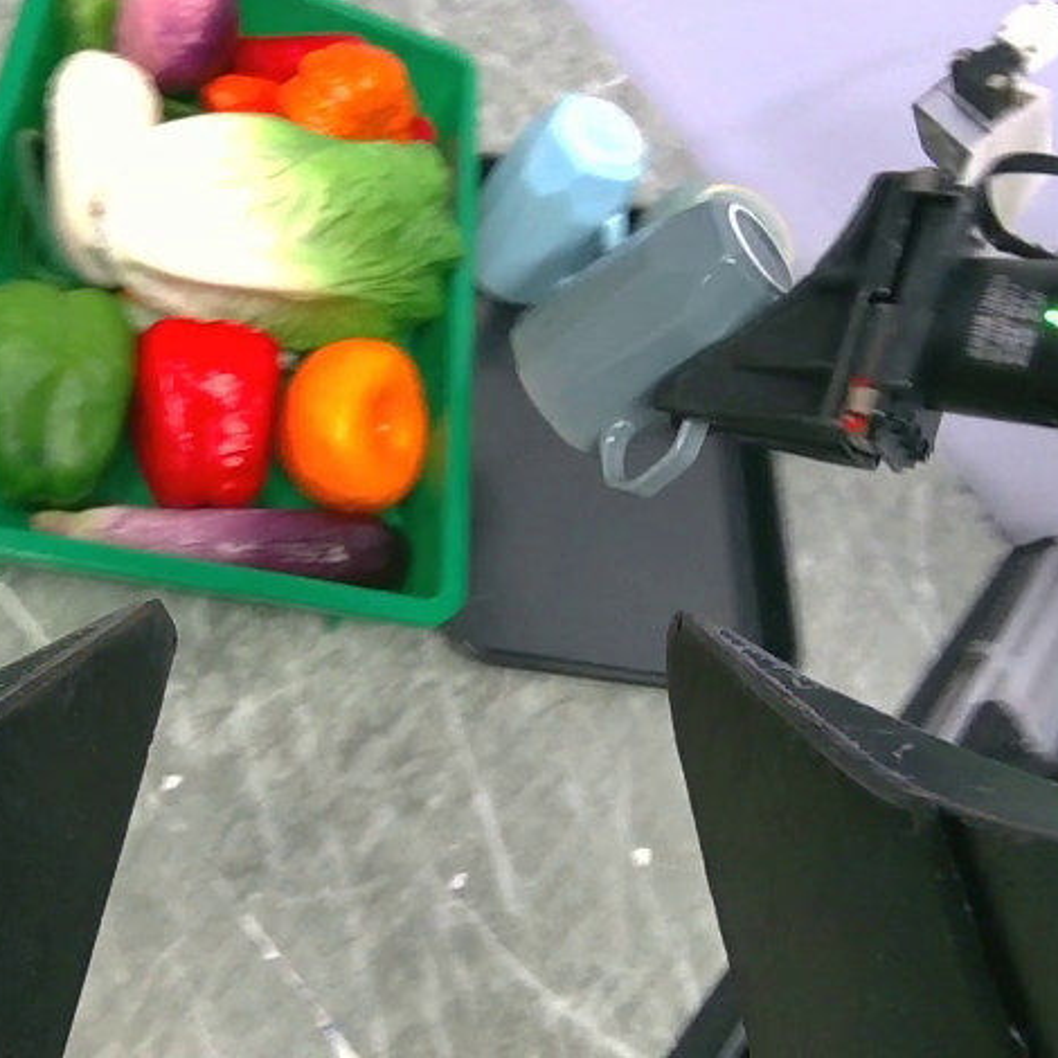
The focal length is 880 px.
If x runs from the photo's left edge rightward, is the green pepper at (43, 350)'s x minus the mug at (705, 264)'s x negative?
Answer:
yes
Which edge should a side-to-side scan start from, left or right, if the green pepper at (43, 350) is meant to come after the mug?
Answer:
right
